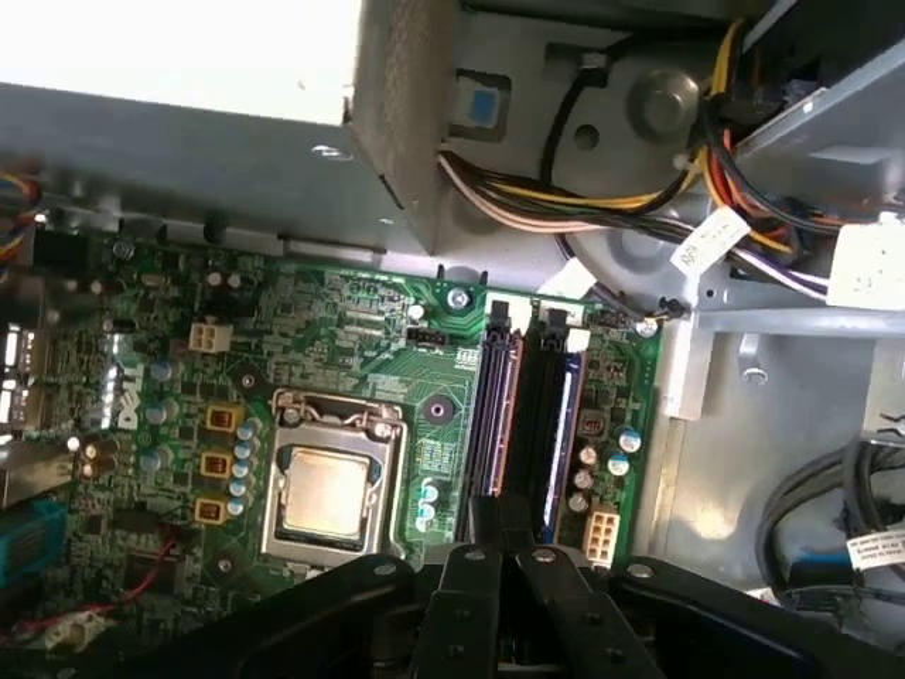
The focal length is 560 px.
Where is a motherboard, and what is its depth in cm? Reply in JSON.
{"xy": [303, 416], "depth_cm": 21.7}
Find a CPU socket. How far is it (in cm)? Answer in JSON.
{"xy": [337, 456], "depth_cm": 21.6}
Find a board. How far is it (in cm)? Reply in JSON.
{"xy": [318, 326], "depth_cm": 21.8}
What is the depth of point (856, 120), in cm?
13.3
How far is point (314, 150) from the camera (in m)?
0.086
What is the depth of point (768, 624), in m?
0.088
